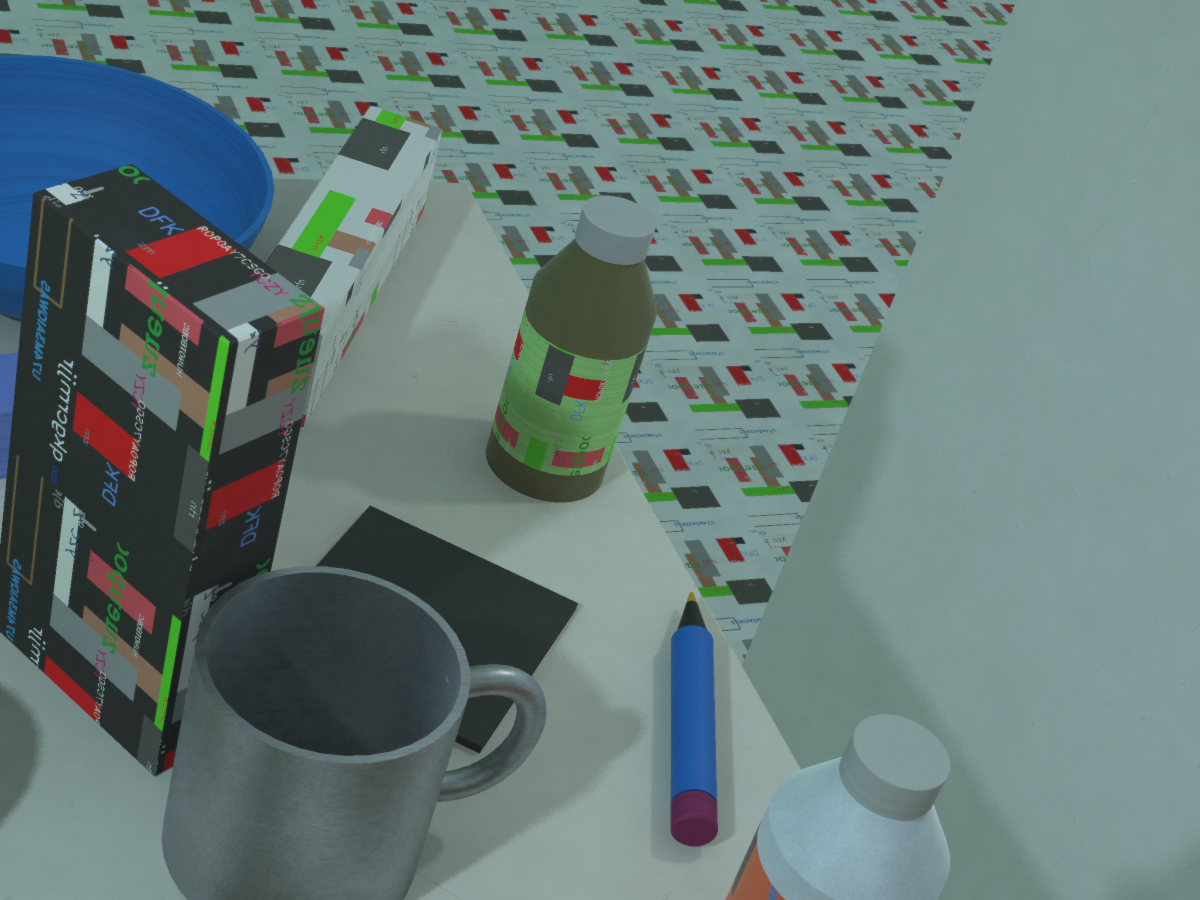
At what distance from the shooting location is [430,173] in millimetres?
963

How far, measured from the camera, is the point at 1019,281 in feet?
3.60

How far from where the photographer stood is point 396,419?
2.770 ft

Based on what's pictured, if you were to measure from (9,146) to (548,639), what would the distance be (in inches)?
14.13

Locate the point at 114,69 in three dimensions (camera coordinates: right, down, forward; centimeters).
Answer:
(-22.5, -17.6, 90.4)

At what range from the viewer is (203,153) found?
0.90m

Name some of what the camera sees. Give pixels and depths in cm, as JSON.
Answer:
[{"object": "bottle", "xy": [576, 357], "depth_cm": 78.2}, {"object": "box", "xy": [143, 444], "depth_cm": 59.3}]

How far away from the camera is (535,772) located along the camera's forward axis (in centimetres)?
70.2

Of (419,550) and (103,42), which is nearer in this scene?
(419,550)

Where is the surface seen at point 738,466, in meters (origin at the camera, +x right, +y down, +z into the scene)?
(0.159, 0.019, 2.243)

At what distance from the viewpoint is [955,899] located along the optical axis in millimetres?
1174

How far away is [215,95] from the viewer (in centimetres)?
260.4

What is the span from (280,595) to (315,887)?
0.09 metres

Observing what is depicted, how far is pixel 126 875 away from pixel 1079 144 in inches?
26.00

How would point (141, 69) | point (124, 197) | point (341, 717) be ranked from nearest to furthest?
point (124, 197) → point (341, 717) → point (141, 69)

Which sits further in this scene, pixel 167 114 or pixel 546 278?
pixel 167 114

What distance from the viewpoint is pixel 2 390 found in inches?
29.09

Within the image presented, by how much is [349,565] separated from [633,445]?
147.2 cm
